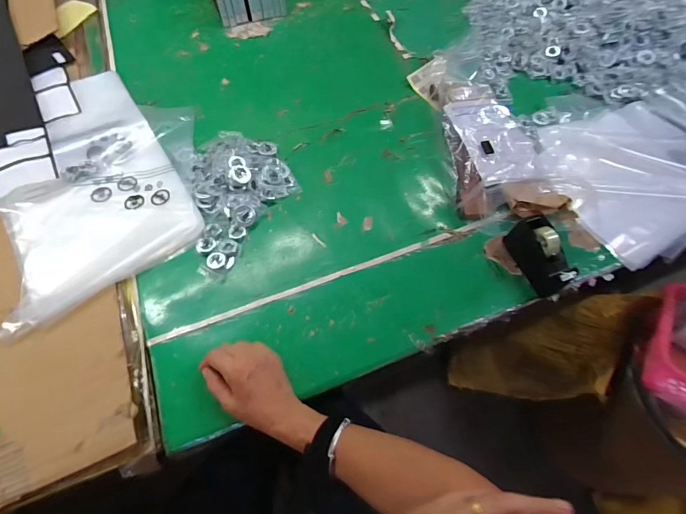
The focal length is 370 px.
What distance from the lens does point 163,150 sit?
69.9cm

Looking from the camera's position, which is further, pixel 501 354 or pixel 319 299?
pixel 501 354

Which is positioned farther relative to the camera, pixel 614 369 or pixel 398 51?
pixel 398 51

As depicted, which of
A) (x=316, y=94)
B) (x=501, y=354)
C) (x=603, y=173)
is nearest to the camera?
(x=603, y=173)

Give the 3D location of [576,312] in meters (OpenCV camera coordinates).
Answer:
(0.495, 0.118, 0.793)

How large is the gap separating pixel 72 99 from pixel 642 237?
1.069 meters

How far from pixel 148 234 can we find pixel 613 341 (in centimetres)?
86.3

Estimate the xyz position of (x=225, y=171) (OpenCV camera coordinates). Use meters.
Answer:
(-0.201, -0.147, 0.641)

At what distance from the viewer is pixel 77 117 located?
2.344ft

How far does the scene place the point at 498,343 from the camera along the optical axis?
88.4cm

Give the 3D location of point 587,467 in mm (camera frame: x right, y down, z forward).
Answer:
(598, 516, 916)

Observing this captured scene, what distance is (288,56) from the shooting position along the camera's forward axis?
2.757 ft

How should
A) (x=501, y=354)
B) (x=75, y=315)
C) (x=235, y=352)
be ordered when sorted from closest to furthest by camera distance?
(x=235, y=352)
(x=75, y=315)
(x=501, y=354)

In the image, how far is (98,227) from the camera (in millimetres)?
611

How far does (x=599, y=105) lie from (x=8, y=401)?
1102 mm

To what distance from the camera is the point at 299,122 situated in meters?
0.742

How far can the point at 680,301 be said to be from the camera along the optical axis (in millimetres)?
696

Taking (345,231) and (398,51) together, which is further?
(398,51)

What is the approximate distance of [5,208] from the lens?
60.5 cm

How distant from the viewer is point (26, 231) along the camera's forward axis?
59.4 cm

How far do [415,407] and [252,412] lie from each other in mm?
690

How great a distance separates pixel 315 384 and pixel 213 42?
0.809m

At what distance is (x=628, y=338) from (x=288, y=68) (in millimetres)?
870
